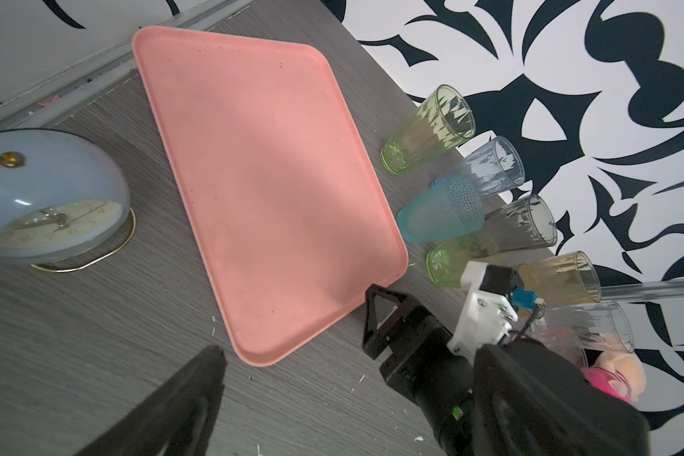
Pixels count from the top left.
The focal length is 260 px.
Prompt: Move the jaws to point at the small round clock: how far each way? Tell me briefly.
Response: I'd say 0.179 meters to the left and 0.030 meters up.

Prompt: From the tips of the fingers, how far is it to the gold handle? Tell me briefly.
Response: The gap is 0.255 meters.

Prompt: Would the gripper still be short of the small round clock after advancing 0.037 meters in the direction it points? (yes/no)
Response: yes

